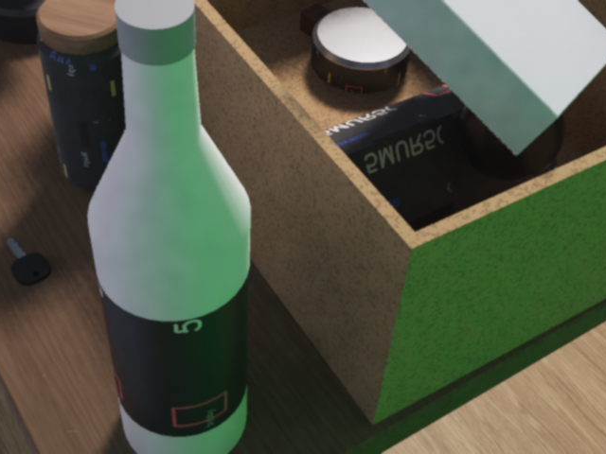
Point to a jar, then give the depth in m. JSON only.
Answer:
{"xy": [82, 84], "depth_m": 0.616}

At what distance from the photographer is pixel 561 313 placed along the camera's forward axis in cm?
62.9

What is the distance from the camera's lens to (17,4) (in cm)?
79.2

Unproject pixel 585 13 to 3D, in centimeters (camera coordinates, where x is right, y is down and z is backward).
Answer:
(19.5, -14.7, -63.6)

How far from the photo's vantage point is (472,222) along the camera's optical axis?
0.469 meters

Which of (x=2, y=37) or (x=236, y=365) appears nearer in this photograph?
(x=236, y=365)

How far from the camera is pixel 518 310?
1.911 feet

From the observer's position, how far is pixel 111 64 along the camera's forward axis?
61.3cm

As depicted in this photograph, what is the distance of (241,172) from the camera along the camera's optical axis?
615mm

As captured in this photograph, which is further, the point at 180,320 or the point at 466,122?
the point at 466,122

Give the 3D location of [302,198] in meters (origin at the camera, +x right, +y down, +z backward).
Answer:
(0.000, -0.017, -0.545)

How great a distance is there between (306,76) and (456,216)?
362 millimetres

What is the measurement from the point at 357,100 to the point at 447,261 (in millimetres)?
326

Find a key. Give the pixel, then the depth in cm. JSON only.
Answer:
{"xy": [28, 266], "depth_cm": 64.4}

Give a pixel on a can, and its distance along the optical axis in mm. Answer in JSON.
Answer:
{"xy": [358, 52], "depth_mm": 770}

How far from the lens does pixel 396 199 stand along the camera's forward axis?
626 millimetres

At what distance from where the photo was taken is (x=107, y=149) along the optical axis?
26.10 inches

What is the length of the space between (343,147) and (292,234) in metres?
0.076

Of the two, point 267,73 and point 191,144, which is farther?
point 267,73

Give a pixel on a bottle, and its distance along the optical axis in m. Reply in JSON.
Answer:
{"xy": [171, 249], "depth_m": 0.409}

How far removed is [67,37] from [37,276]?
16.5 centimetres
